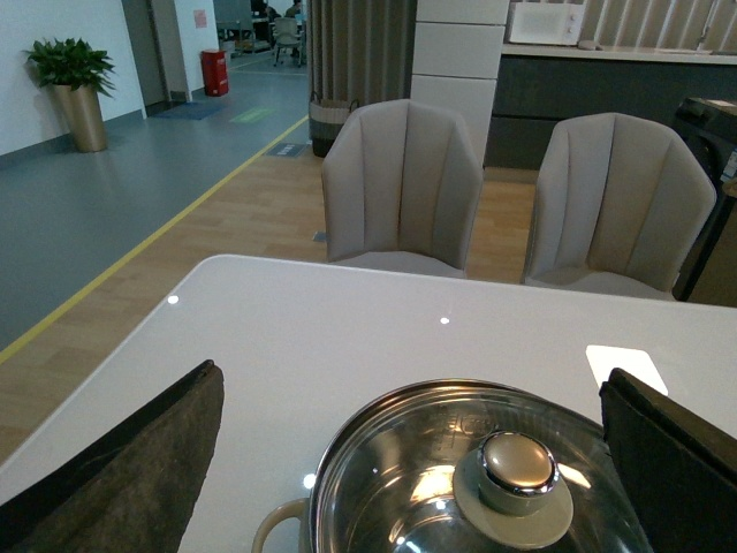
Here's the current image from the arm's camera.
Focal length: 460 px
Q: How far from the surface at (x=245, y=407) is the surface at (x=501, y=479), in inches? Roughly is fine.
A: About 15 inches.
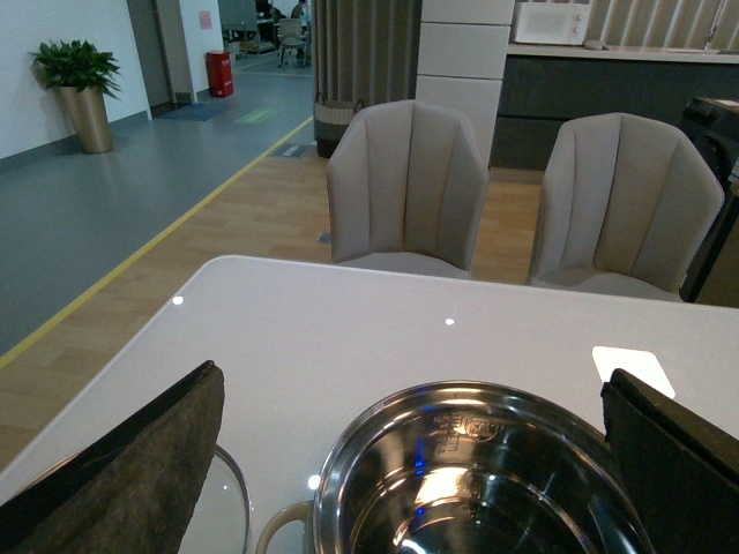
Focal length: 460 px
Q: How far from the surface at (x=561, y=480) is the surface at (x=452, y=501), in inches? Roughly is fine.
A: About 4 inches.
